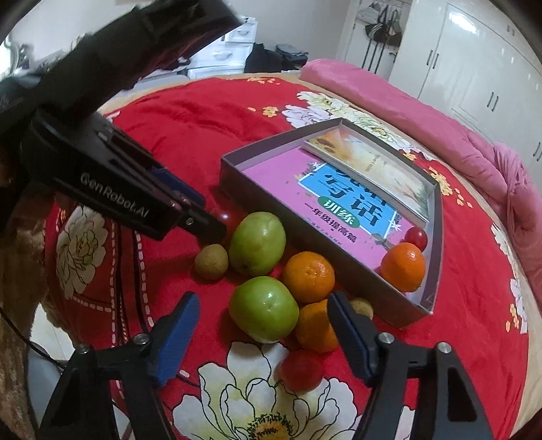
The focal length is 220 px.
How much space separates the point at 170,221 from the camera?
92 mm

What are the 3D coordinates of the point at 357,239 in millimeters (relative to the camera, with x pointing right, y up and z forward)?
(83, -17, 198)

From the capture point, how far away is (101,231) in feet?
0.513

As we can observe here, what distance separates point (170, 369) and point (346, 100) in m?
0.821

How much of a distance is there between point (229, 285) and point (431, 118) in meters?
0.833

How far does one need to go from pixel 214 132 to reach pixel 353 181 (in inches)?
8.23

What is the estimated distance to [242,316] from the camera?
0.367ft

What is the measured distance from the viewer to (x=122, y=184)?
6.8 centimetres

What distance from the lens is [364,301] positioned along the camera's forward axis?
14.3 cm

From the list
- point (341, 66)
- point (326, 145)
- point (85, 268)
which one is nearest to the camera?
point (85, 268)

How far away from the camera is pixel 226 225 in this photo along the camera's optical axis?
158mm

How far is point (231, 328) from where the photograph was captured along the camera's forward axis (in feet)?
0.425

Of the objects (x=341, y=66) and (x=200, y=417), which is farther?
(x=341, y=66)

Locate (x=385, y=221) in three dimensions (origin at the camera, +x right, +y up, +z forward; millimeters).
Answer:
(132, 0, 228)

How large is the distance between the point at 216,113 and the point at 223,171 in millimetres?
202

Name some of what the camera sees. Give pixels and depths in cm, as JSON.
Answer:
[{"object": "small brown fruit", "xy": [212, 261], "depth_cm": 14.6}, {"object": "green fruit", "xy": [263, 309], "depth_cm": 10.8}]

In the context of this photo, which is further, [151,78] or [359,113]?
[151,78]

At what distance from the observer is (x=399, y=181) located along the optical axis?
29.5cm
